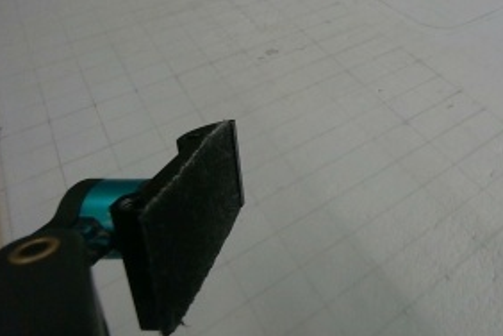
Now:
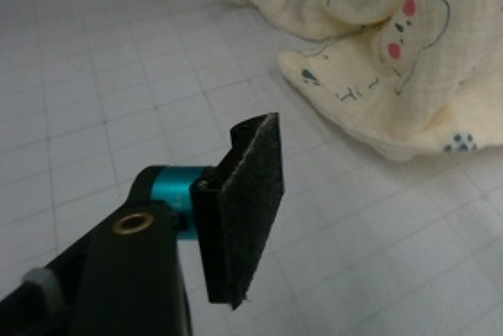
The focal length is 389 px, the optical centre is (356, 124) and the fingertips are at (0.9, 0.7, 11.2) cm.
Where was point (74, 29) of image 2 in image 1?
[59, 41]
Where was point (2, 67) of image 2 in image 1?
[1, 74]
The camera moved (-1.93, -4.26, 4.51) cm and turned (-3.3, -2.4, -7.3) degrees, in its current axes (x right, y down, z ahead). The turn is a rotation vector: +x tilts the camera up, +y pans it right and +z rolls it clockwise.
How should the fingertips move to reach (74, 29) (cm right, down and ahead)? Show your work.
Same point in image 1: (59, 41)
Lens distortion: small
Corrected for the turn = (59, 41) rotated by (3.3, 2.4, 7.3) degrees = (93, -16)
Disparity in y = -16 - 29 = -45 px
Pixels from centre = -16 - 124 = -140 px
Depth = (focal length · move down - pixels from centre · move ahead) / disparity = (389 · (-4.26) - (-140) · 4.51) / (-45) = (-1657.14 - (-631.4)) / (-45) = -1025.74 / (-45) = 22.8 cm
Right of the camera ≈ -16.7 cm
Down from the camera ≈ -5.7 cm
Offset = (right, down, depth) - fingertips = (-16.7, -5.7, 22.8) - (0.9, 0.7, 11.2) = (-17.6, -6.4, 11.6) cm
Would closing now pinch that exact spot? no
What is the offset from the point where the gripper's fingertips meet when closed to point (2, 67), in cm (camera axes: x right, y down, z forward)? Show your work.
Same point in image 1: (1, 74)
Lens distortion: small
Corrected for the turn = (1, 74) rotated by (3.3, 2.4, 7.3) degrees = (36, 10)
Disparity in y = 10 - 67 = -57 px
Pixels from centre = 10 - 124 = -114 px
Depth = (focal length · move down - pixels from centre · move ahead) / disparity = (389 · (-4.26) - (-114) · 4.51) / (-57) = (-1657.14 - (-514.14)) / (-57) = -1143 / (-57) = 20.1 cm
Right of the camera = (x - centre x) · depth / focal length = (2 - 356) · 20.1 / 389 = -18.3 cm
Down from the camera = (y - centre y) · depth / focal length = (67 - 124) · 20.1 / 389 = -2.9 cm
Offset = (right, down, depth) - fingertips = (-18.3, -2.9, 20.1) - (0.9, 0.7, 11.2) = (-19.2, -3.6, 8.9) cm
Would closing now pinch that exact spot? no
